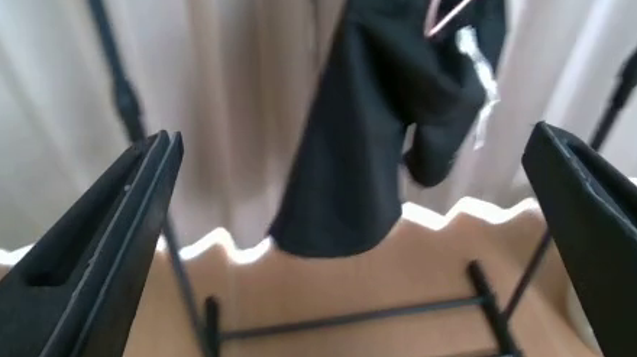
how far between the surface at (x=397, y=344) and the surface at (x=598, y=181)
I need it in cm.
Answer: 120.8 cm.
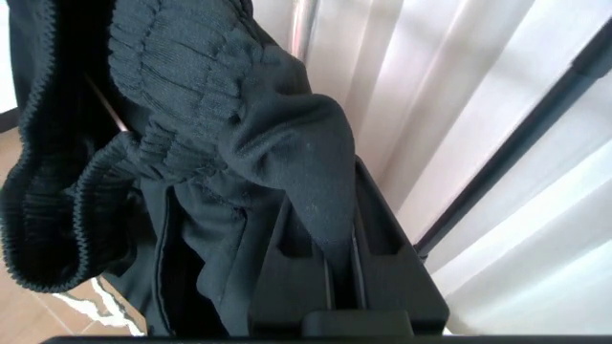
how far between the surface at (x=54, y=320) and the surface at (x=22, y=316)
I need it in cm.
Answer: 11.0 cm.
